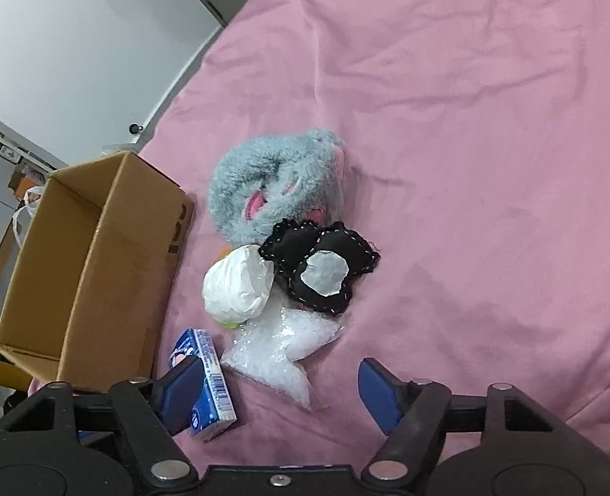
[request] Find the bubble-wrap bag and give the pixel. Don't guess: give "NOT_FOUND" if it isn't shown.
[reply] (284, 343)
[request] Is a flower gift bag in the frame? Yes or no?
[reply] No.
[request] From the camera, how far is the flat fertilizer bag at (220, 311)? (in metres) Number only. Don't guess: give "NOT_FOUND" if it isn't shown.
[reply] NOT_FOUND
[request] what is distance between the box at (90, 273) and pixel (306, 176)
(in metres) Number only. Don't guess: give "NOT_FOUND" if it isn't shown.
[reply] 0.168
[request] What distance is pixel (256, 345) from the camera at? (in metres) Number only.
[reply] 0.221
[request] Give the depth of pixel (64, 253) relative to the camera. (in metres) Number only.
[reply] 0.348
